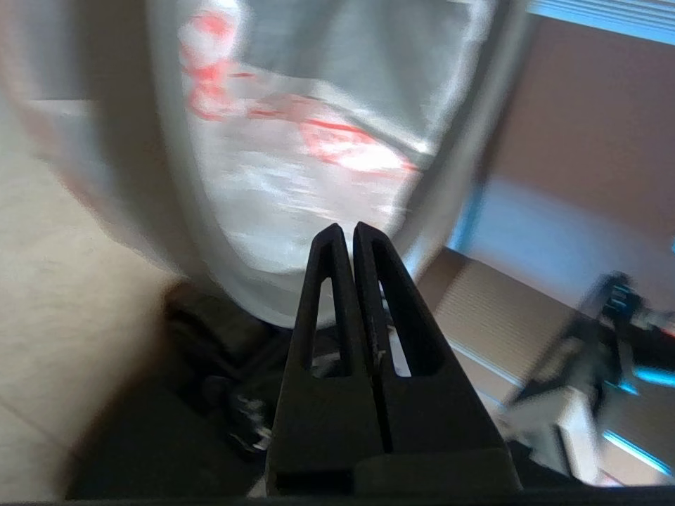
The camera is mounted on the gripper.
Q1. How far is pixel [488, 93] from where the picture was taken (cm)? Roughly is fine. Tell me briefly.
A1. About 26 cm from the camera.

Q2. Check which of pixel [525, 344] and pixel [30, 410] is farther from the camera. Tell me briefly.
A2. Pixel [525, 344] sits farther back.

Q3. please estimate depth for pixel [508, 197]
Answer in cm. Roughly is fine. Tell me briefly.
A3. Depth: 126 cm.

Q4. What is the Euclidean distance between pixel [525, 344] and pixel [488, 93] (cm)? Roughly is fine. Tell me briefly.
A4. Roughly 112 cm in a straight line.

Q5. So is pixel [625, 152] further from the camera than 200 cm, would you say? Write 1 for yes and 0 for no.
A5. 0

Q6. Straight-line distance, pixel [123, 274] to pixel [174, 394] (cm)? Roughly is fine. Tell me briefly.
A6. Approximately 14 cm.

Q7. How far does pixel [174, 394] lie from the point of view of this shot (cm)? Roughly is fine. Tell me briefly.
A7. I'd estimate 49 cm.

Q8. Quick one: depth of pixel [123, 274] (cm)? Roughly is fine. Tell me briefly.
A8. 47 cm, roughly.

